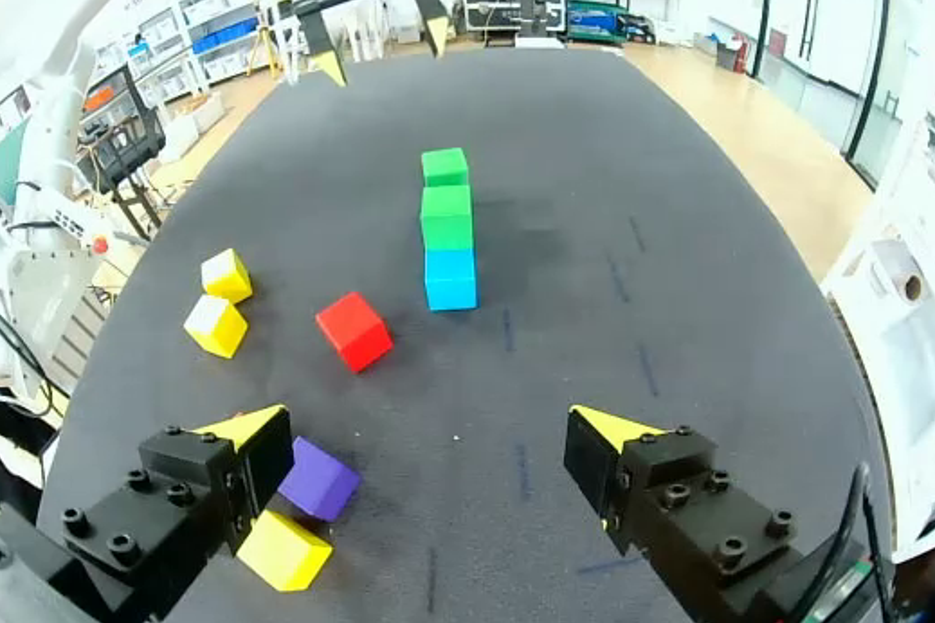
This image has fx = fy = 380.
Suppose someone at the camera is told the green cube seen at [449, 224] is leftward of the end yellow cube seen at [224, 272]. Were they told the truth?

No

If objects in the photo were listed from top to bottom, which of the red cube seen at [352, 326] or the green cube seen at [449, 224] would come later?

The red cube

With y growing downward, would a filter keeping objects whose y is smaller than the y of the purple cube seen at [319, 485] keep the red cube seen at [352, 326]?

Yes

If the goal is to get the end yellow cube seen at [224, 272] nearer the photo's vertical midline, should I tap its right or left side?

Left

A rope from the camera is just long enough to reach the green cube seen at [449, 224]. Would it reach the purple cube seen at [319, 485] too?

Yes

